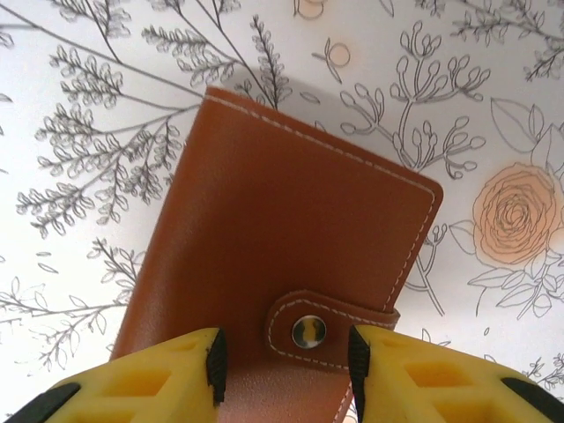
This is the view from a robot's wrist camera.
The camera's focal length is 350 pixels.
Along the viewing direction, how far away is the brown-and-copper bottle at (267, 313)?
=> There isn't a brown-and-copper bottle in this view.
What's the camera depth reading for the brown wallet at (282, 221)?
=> From the lens, the brown wallet at (282, 221) is about 9.2 cm away.
